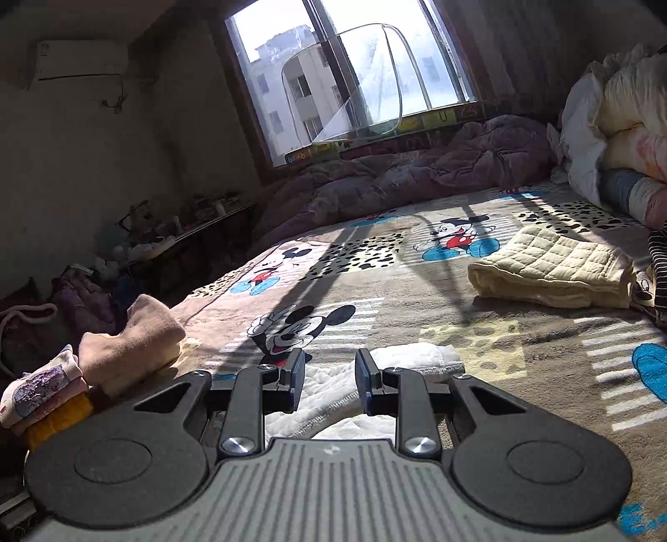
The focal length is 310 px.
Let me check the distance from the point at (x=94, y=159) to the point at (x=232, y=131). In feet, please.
3.1 feet.
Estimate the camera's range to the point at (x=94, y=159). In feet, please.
4.7 feet.
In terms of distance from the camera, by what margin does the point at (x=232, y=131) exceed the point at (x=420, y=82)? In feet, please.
1.5 feet.
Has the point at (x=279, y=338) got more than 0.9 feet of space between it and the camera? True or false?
True.
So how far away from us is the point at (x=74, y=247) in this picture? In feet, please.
4.2 feet.
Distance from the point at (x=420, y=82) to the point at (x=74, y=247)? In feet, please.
6.8 feet.
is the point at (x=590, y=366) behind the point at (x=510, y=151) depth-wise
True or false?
False.
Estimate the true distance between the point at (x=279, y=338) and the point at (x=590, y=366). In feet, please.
1.5 feet.
